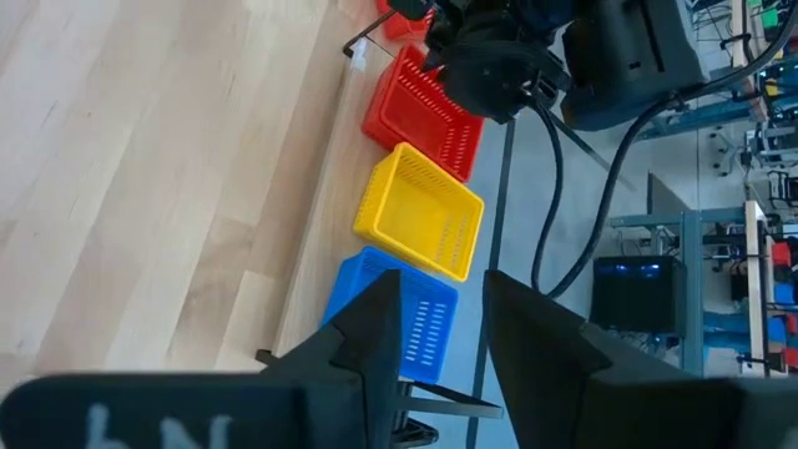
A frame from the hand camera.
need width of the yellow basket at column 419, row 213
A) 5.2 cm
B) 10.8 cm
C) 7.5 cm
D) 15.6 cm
D
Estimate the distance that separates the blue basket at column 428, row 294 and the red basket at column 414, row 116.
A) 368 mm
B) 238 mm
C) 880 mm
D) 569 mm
B
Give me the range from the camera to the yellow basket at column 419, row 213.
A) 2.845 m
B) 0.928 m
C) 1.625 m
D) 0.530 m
D
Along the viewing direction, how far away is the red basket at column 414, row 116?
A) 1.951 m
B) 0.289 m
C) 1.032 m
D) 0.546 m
D
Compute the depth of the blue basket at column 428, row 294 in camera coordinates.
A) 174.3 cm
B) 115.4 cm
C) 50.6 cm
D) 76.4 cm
C
